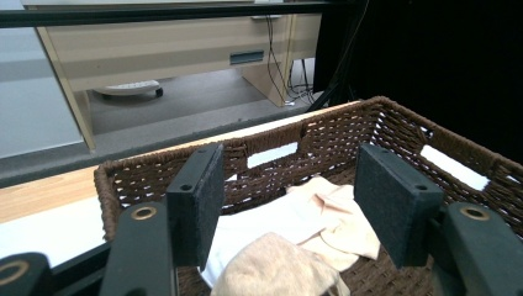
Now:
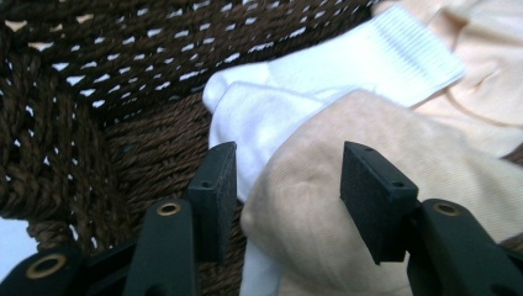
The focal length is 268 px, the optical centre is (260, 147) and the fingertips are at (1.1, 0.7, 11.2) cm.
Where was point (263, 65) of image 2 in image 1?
[227, 216]
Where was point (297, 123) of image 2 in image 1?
[241, 247]
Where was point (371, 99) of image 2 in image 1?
[275, 236]
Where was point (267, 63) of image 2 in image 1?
[229, 215]
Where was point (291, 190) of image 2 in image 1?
[235, 277]
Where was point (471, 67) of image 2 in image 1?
[329, 222]
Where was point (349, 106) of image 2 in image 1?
[265, 240]
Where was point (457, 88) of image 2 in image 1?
[324, 232]
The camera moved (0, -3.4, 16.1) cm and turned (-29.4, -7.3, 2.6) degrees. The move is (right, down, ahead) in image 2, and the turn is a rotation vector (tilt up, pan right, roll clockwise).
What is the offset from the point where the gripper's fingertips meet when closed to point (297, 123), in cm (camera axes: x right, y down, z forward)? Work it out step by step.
Match in image 1: (241, 247)
Lens distortion: small
Corrected for the turn = (241, 247) rotated by (29.4, 7.3, -2.6) degrees = (277, 105)
Parallax in x = 277 − 297 = -20 px
Pixels from centre = 277 − 260 = 17 px
Depth = (focal length × move right − pixels from centre × move ahead) ÷ parallax = (268 × 0 − 17 × 16.1) ÷ (-20) = (0 − 273.7) ÷ (-20) = -273.7 ÷ (-20) = 13.7 cm
Right of the camera = (x − centre x) × depth ÷ focal length = (297 − 260) × 13.7 ÷ 268 = 1.9 cm
Down from the camera = (y − centre y) × depth ÷ focal length = (123 − 147) × 13.7 ÷ 268 = -1.2 cm
Offset = (right, down, depth) − fingertips = (1.9, -1.2, 13.7) − (1.1, 0.7, 11.2) = (0.8, -1.9, 2.5) cm
Would the fingertips close on that exact spot? no
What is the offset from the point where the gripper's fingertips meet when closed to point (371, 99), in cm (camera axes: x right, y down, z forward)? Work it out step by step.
Match in image 1: (275, 236)
Lens distortion: small
Corrected for the turn = (275, 236) rotated by (29.4, 7.3, -2.6) degrees = (310, 93)
Parallax in x = 310 − 371 = -61 px
Pixels from centre = 310 − 260 = 50 px
Depth = (focal length × move right − pixels from centre × move ahead) ÷ parallax = (268 × 0 − 50 × 16.1) ÷ (-61) = (0 − 805) ÷ (-61) = -805 ÷ (-61) = 13.2 cm
Right of the camera = (x − centre x) × depth ÷ focal length = (371 − 260) × 13.2 ÷ 268 = 5.5 cm
Down from the camera = (y − centre y) × depth ÷ focal length = (99 − 147) × 13.2 ÷ 268 = -2.4 cm
Offset = (right, down, depth) − fingertips = (5.5, -2.4, 13.2) − (1.1, 0.7, 11.2) = (4.4, -3.1, 2.0) cm
Would the fingertips close on that exact spot? no
